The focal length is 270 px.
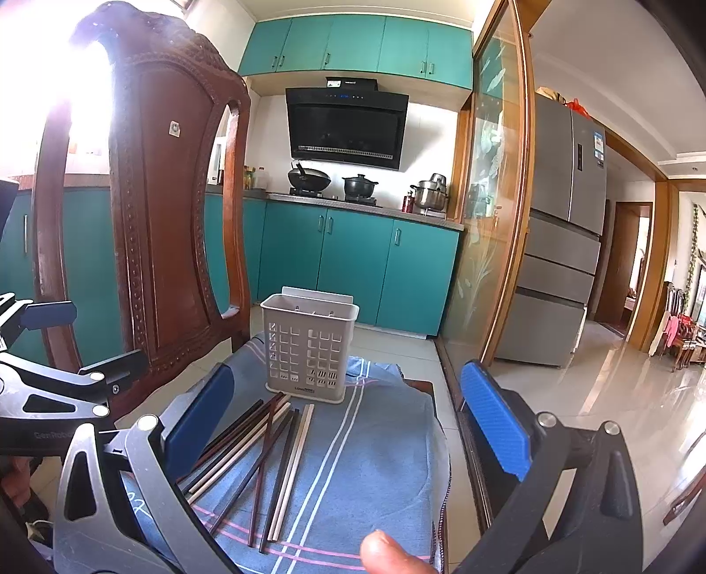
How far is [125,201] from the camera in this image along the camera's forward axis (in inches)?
9.32

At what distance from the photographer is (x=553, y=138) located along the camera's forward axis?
1180 millimetres

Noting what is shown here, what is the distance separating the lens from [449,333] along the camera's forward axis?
5.027ft

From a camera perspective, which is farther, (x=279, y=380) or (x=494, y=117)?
(x=494, y=117)

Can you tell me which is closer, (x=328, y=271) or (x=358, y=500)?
(x=358, y=500)

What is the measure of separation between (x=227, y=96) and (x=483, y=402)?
0.589 m

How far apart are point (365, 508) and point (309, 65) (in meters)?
2.275

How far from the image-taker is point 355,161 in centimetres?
198.8

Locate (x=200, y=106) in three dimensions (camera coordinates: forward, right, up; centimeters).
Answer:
(33.5, -25.5, 30.8)

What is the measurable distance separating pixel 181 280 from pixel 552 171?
1909 mm

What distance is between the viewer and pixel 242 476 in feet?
0.803

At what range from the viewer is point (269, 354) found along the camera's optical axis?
1.347 ft

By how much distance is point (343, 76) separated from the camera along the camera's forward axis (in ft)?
5.178

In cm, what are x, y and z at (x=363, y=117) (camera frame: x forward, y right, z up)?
(171.2, 10.0, 124.0)

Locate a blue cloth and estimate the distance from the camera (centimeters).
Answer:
(375, 464), 29.5 centimeters

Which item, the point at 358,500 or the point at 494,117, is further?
the point at 494,117

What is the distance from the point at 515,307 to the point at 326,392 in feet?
4.943

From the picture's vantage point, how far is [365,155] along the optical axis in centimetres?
194.2
